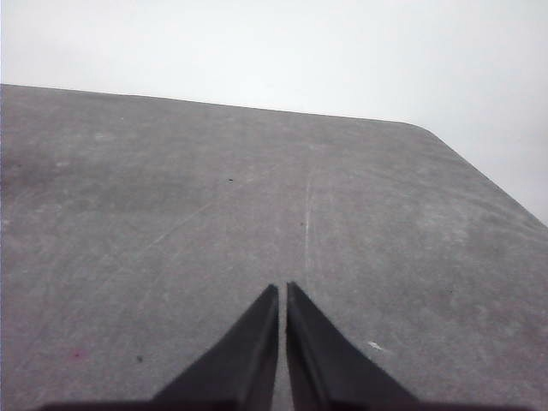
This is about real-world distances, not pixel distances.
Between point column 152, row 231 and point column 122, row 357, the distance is 0.132 meters.
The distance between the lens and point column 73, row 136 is 0.499 meters.
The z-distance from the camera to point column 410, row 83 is 0.700 meters.
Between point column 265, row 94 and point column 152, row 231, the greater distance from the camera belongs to point column 265, row 94.
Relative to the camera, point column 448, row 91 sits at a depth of 0.712 meters.
